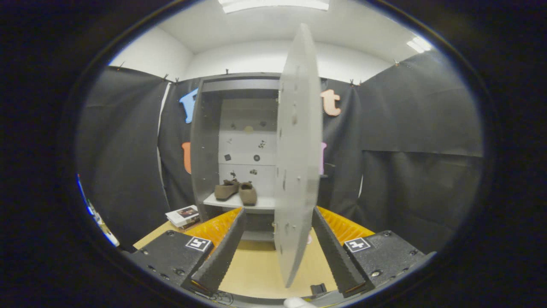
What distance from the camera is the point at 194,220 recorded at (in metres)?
0.692

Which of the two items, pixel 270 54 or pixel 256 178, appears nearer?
pixel 256 178

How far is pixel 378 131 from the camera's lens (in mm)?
887

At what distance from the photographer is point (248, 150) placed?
799mm

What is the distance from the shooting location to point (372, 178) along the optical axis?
0.975 metres

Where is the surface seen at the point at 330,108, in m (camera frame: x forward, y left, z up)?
(1.082, -0.450, 0.513)

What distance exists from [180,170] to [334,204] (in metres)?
1.412

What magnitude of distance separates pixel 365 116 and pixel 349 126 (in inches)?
7.76

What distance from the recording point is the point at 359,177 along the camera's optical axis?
1150 mm

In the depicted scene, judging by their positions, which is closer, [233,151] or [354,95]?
[233,151]

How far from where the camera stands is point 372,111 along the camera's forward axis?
91.3 cm

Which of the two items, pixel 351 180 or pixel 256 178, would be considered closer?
pixel 256 178

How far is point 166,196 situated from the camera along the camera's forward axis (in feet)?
3.143

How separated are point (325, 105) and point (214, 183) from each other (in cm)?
108.9

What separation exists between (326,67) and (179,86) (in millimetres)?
1538

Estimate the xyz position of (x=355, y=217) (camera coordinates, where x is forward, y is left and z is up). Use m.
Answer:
(1.131, -0.767, -0.660)

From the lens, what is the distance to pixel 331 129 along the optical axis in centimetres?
108.9

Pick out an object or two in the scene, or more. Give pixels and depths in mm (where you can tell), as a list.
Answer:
- brown shoes (249, 196): 555 mm
- open cabinet door (298, 154)
- shoe cabinet (205, 141): 602 mm
- pale wooden tabletop (260, 269)
- white wall (256, 57): 1054 mm
